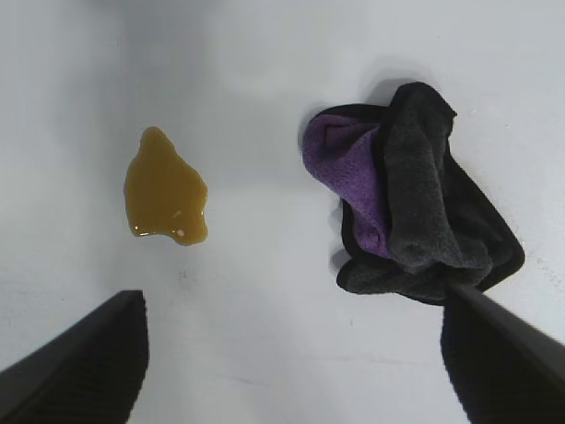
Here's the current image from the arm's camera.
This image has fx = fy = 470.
Query: Find the depth of the surface at <204, 262>. Use metres. Digits only.
Result: 0.313
Query: Which is at a greater distance from the camera, the surface at <482, 9> or the surface at <164, 41>?
Result: surface at <164, 41>
Query: Tell me how much more distant the surface at <279, 212> is than the surface at <442, 98>. Use metres. Digits only.
Result: 0.044
Query: How far would I have to move to get from the surface at <442, 98> to the surface at <436, 312> in a straight line in metres? Digits only.
Result: 0.124
Query: How far away from the viewer does the surface at <436, 312> sit in metres? Digits only.
Result: 0.281
Query: So how far away from us is the surface at <337, 124> in this picture in metres? Digits only.
Result: 0.272
Query: Distance between the surface at <204, 262> and the surface at <279, 212> please
Use metres. Digits only.
Result: 0.062
Query: So how far is the surface at <164, 41> from the surface at <482, 9> in metres? Digits only.
Result: 0.186
